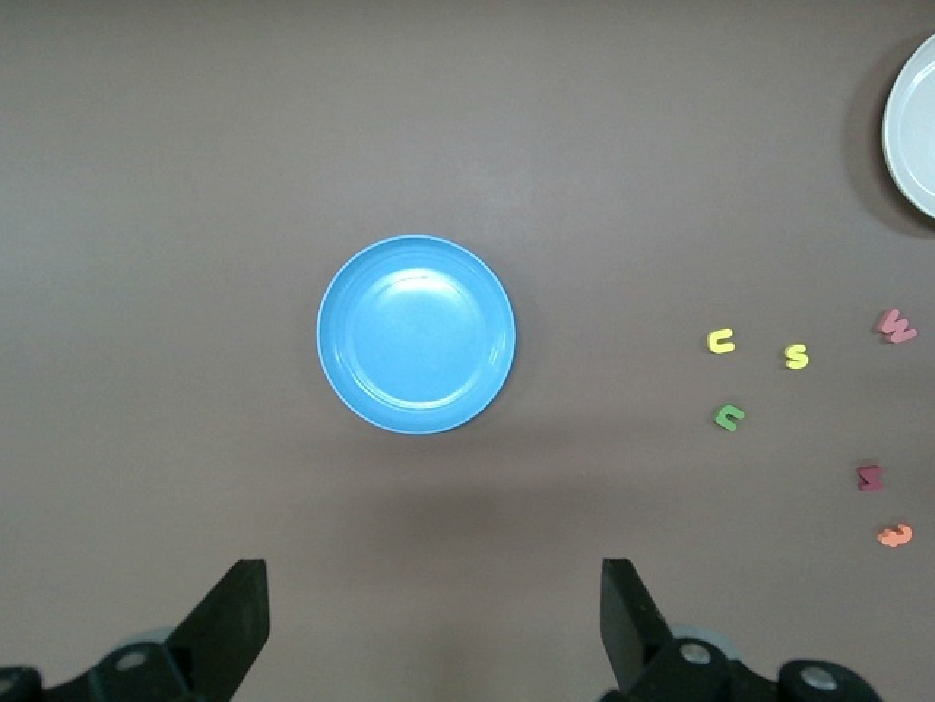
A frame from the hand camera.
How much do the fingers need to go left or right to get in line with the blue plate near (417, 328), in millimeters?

46 millimeters left

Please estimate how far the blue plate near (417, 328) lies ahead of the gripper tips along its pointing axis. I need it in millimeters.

approximately 420 millimeters

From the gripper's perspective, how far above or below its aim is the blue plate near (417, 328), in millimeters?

55 millimeters up

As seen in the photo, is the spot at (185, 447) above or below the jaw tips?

above

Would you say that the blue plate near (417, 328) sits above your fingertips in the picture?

yes

